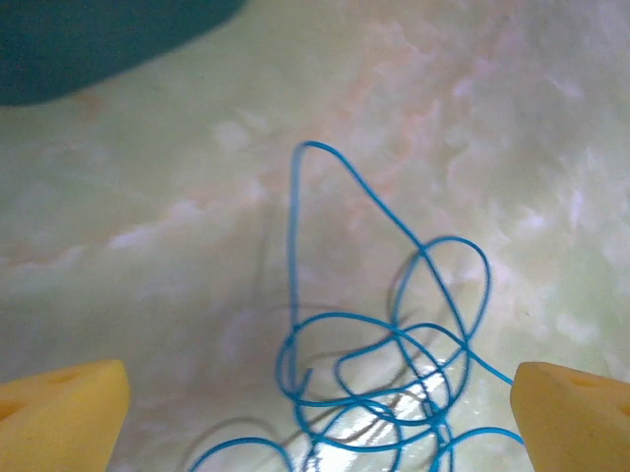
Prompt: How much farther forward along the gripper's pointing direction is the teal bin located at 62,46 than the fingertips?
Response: It's 0.07 m.

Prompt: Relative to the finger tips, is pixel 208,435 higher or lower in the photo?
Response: In the photo, pixel 208,435 appears lower than the finger tips.

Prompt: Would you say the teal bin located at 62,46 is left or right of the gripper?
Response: The teal bin located at 62,46? left.

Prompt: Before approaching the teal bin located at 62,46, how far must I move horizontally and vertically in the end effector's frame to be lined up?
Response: It's 0.09 m to the left and 0.07 m up in the gripper's frame.

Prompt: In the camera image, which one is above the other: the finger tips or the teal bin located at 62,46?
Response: In the camera image, the teal bin located at 62,46 is above the finger tips.

